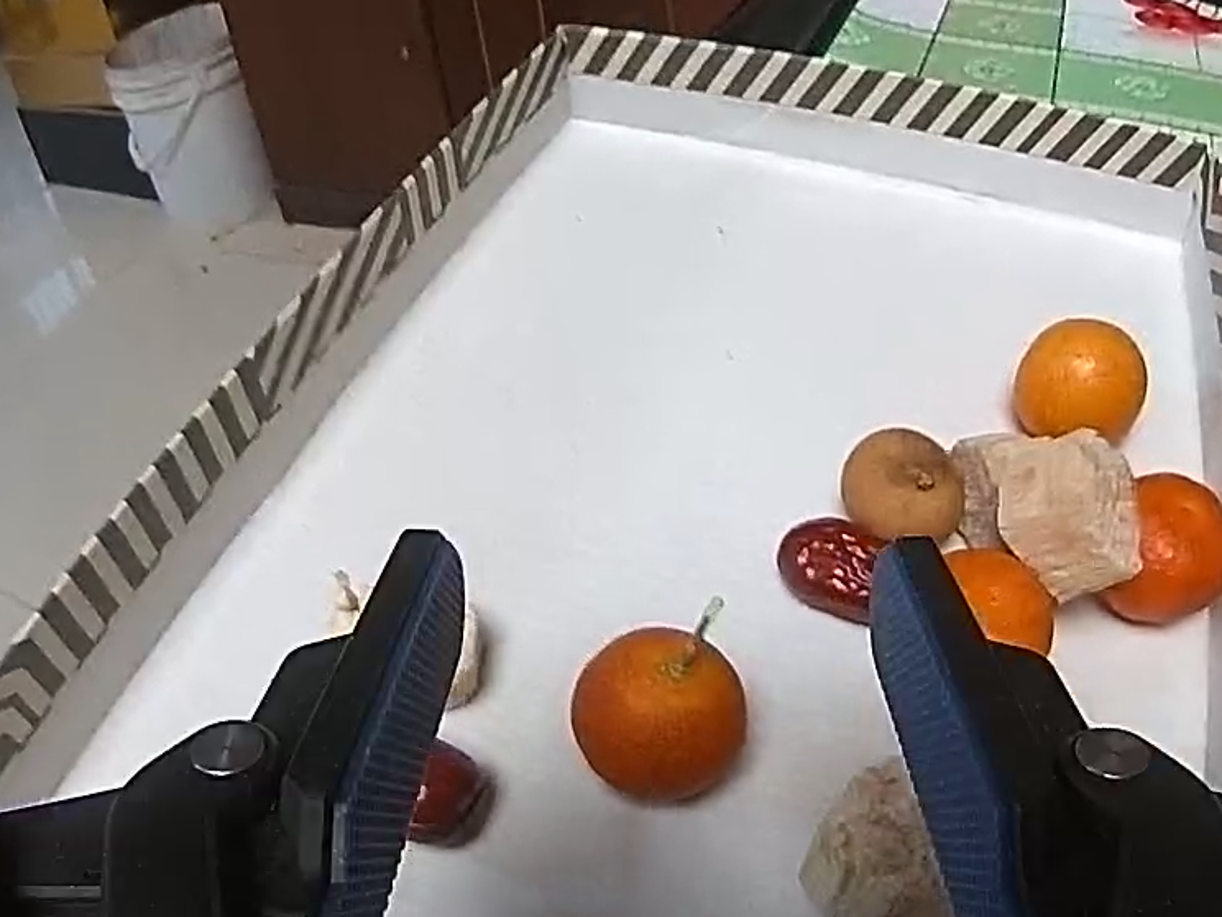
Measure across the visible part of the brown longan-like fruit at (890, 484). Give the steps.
True size: about 2.7 cm
Edge pixels: (840, 480), (964, 490)
Size in the image = sqrt((964 - 840)^2 + (490 - 480)^2) = 124 px
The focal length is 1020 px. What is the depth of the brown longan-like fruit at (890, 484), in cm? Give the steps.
Depth = focal length * true size / size in the image = 1020 * 2.7 / 124 = 22.2 cm
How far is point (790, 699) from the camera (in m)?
0.189
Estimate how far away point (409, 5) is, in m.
1.415
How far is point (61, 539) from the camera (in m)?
1.211
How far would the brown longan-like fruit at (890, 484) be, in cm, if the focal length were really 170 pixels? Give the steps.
Depth = focal length * true size / size in the image = 170 * 2.7 / 124 = 3.7 cm
